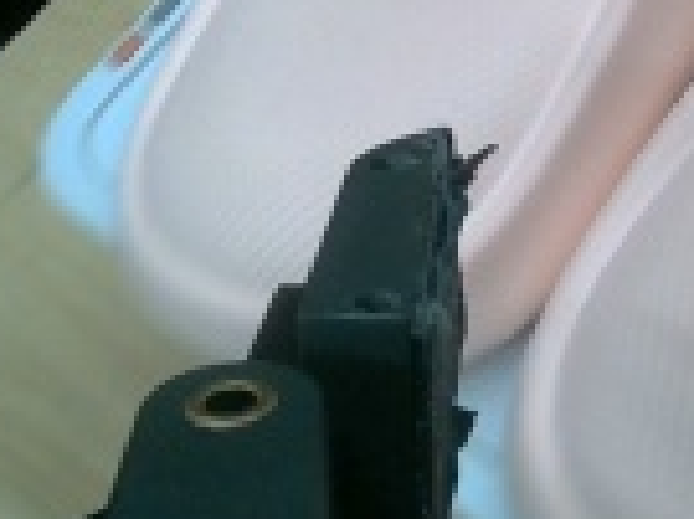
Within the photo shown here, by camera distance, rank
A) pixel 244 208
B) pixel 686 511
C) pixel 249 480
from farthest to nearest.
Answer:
pixel 244 208 → pixel 686 511 → pixel 249 480

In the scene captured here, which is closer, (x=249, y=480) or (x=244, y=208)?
(x=249, y=480)

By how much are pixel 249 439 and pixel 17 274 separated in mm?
422

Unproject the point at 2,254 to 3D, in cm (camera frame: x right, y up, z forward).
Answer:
(-13.8, 0.3, 48.3)

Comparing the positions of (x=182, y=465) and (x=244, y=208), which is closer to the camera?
(x=182, y=465)

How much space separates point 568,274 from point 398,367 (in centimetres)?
11.0

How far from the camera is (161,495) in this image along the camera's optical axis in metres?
0.07

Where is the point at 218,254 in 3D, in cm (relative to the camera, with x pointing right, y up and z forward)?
(-2.3, 0.1, 21.9)

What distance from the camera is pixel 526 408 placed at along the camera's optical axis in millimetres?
172

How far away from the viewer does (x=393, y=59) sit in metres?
0.22

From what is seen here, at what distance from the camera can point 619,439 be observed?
0.545ft

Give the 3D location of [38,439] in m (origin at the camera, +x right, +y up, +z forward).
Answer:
(-0.109, -0.064, 0.433)

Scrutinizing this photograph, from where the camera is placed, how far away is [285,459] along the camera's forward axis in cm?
6.9

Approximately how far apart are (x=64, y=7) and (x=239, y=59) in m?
0.33

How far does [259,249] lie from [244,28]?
0.05 meters

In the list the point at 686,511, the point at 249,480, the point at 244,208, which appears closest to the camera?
the point at 249,480

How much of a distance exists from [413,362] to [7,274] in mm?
423

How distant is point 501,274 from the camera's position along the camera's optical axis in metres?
0.19

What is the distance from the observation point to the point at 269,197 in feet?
0.72

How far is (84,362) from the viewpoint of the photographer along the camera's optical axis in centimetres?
44.0

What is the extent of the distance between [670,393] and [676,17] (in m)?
0.06

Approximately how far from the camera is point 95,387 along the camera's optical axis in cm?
43.3
